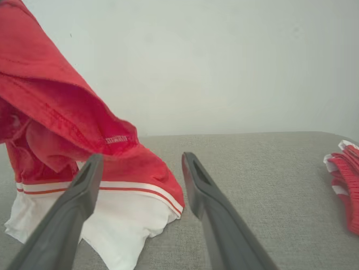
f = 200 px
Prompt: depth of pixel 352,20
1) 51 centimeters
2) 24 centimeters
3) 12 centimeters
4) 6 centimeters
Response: 1

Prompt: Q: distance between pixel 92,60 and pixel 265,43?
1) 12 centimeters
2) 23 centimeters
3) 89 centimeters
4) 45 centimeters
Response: 4

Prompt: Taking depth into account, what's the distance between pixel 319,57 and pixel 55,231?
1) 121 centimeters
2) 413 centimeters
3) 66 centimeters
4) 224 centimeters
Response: 3

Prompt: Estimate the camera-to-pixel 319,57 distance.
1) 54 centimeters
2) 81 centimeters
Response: 1

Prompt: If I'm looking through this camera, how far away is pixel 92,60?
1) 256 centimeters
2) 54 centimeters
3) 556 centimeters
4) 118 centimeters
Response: 2

